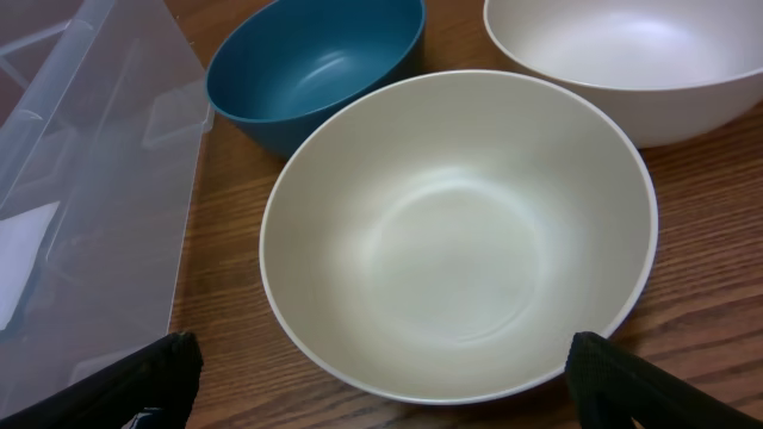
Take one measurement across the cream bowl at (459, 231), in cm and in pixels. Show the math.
Physical size ≈ 16.3 cm
Edge pixels: (261, 237), (656, 237)
Apparent size = 656 - 261 = 395 px
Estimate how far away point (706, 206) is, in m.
0.20
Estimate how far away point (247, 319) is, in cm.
23.8
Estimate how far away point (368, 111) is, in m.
0.22
